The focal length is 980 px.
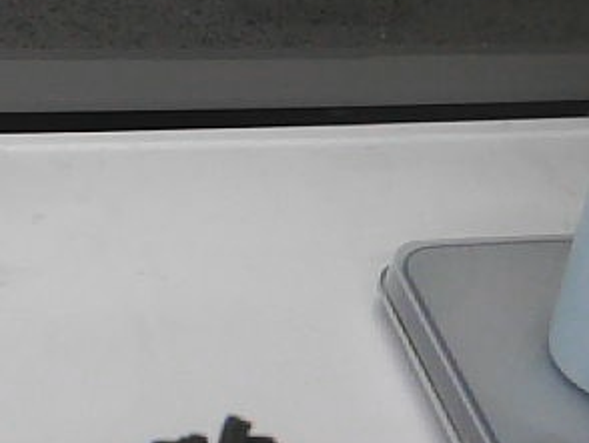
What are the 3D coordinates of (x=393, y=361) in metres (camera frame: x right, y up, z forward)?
(0.047, -0.066, 0.469)

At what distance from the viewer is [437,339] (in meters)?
0.436

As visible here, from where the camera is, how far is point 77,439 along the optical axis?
40.0 cm

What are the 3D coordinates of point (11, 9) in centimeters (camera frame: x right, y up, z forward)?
(-14.9, 11.1, 51.6)

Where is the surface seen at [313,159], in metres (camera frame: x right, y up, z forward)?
(0.011, 0.037, 0.597)

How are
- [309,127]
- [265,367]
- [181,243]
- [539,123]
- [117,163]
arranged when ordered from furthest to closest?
[539,123], [309,127], [117,163], [181,243], [265,367]

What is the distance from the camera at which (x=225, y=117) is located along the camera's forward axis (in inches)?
24.21

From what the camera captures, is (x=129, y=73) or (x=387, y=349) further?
(x=129, y=73)

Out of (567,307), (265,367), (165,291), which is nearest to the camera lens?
(567,307)

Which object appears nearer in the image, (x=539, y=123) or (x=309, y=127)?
(x=309, y=127)

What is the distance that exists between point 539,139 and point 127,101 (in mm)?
265

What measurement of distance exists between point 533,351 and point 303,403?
0.102 m

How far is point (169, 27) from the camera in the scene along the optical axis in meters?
0.546

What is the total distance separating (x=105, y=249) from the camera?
19.69 inches

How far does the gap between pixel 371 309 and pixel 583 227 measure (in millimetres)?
128

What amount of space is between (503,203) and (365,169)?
82 mm

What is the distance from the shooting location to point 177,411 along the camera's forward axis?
0.422m

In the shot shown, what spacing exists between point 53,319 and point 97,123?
0.173 m

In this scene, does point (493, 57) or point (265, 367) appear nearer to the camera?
point (265, 367)

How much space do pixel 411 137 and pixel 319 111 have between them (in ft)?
0.198

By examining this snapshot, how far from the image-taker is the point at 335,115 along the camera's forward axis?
63.7 centimetres

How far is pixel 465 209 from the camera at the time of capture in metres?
0.580

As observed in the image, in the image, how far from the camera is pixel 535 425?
1.335 ft
